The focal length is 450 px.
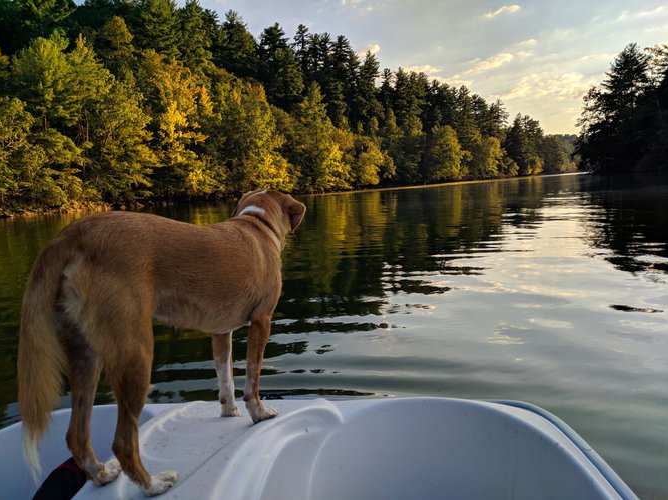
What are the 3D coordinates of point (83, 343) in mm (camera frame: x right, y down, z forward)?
(-1182, 442, 2142)

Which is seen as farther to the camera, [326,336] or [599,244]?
[599,244]

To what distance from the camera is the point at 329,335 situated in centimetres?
605

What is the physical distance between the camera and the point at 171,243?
7.38ft

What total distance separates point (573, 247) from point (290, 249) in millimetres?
7842

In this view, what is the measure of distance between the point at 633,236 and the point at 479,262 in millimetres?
5856

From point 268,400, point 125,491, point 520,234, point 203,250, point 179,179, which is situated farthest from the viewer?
point 179,179

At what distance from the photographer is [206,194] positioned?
48.6m

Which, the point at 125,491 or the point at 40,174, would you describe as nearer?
the point at 125,491

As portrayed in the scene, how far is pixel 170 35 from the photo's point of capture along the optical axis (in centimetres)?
6390

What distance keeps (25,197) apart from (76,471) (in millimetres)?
35456

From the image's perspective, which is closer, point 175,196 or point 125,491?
point 125,491

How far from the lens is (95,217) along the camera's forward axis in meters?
2.14

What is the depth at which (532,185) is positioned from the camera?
2306 inches

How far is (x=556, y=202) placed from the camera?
92.8ft

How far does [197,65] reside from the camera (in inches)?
2658

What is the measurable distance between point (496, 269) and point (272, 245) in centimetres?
758

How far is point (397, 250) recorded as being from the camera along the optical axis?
12.8 metres

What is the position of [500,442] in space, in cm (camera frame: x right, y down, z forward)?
(81, 94, 221)

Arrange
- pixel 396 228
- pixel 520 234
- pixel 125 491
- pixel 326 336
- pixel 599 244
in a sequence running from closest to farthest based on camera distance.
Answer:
pixel 125 491, pixel 326 336, pixel 599 244, pixel 520 234, pixel 396 228

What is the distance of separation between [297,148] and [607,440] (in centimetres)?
6074

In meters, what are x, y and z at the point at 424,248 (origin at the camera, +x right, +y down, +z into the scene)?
(2.57, -0.04, 12.93)

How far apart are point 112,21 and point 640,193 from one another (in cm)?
5712
